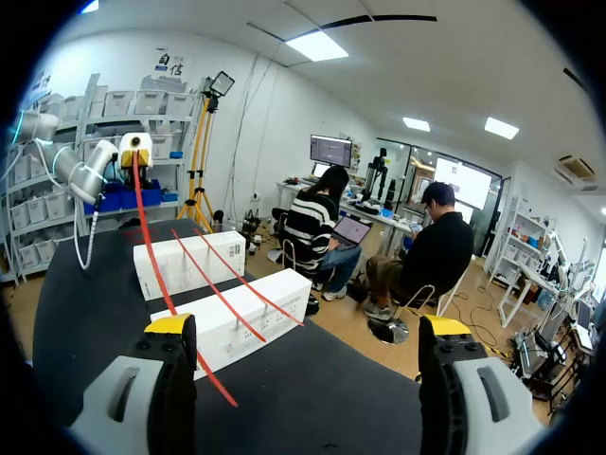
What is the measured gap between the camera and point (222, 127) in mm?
2173

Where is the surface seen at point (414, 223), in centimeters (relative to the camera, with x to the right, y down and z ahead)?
(97.9, -8.2, 165.5)

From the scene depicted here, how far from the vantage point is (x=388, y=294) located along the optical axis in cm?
139.2

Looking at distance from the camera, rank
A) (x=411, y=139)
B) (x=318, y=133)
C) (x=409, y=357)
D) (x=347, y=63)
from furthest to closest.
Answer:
(x=411, y=139), (x=318, y=133), (x=347, y=63), (x=409, y=357)

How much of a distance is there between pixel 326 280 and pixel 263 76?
2.876m

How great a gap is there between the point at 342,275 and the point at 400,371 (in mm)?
903

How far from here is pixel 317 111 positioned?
3291 millimetres

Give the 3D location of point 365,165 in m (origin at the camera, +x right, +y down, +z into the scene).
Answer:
(1.671, -1.921, 5.365)

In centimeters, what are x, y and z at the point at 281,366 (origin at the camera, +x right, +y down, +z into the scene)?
(-4.5, 23.0, 28.5)

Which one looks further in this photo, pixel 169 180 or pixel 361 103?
pixel 361 103

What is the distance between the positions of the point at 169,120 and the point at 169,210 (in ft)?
3.617

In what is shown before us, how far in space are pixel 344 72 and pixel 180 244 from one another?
10.877 ft

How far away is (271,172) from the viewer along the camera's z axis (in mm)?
3093

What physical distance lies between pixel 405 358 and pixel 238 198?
2.807m

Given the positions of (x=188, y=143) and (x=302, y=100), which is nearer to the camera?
(x=188, y=143)

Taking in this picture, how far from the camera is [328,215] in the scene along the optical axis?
1138 millimetres

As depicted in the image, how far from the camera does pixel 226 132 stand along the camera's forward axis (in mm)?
2242

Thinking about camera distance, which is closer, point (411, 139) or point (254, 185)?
point (254, 185)

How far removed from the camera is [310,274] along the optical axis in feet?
4.301

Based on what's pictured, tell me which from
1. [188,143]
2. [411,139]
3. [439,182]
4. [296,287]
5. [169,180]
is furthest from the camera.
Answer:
[411,139]

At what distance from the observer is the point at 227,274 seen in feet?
1.548

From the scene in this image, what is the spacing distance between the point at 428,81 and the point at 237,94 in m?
2.623

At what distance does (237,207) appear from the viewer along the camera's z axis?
9.303 ft
